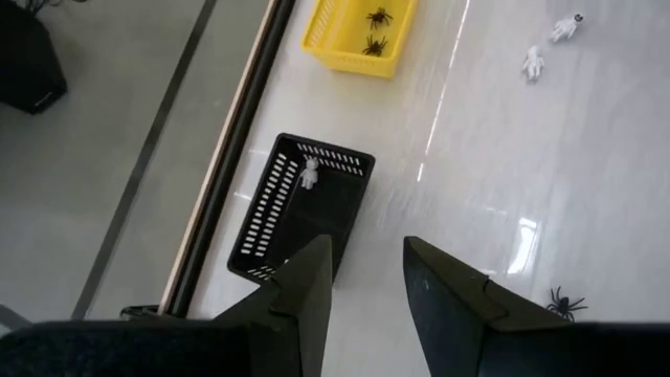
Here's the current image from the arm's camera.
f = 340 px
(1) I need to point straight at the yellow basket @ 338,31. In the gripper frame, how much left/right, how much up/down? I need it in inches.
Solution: left by 0.4, up by 3.9
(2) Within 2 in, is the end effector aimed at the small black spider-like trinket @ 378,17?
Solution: No.
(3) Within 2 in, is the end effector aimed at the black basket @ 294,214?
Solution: No.
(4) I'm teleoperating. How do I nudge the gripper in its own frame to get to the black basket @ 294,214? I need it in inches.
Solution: left by 2.4, down by 4.1, forward by 10.4
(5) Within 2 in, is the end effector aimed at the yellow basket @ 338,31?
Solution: No.
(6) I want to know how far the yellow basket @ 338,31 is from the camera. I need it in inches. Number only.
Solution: 17.0
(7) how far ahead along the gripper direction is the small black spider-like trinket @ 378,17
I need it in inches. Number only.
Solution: 14.9
